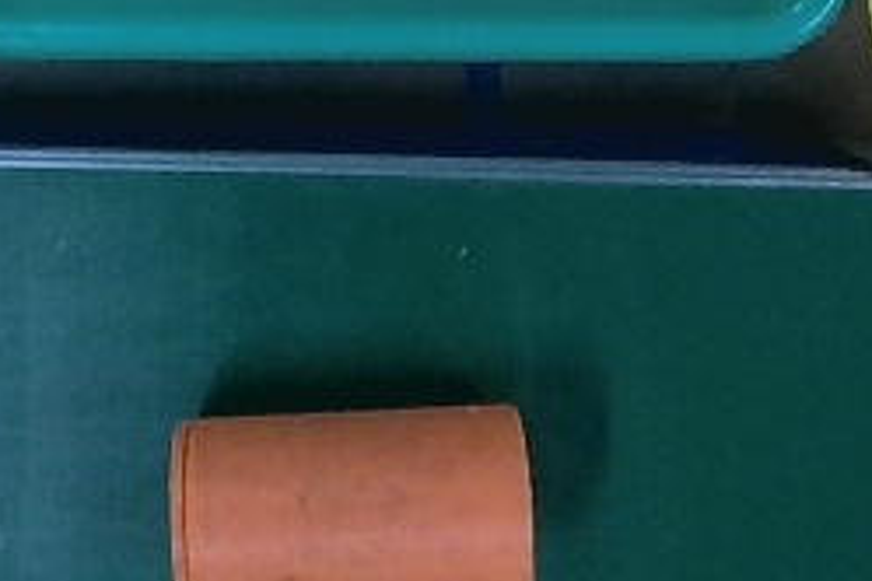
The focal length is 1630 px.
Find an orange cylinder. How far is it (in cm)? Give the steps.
Pixel: (393, 509)
Endpoints: (174, 519), (531, 503)
Apparent span = √((531 − 174)² + (519 − 503)²) = 357 px
Physical span ≈ 8.1 cm
Distance from the camera = focal length × physical span / apparent span = 1630 × 8.1 / 357 = 37.0 cm
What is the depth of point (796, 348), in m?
0.40
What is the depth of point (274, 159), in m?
0.39
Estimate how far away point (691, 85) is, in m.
0.45
